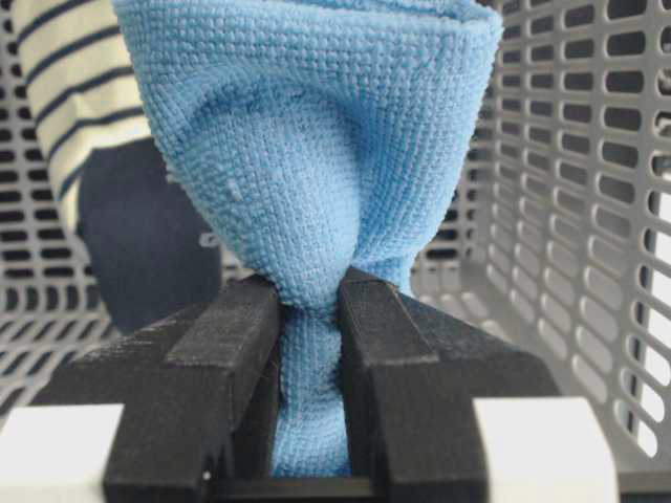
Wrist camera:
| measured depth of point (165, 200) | 0.376 metres |
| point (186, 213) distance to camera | 0.377 metres |
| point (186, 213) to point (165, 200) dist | 0.014 metres |
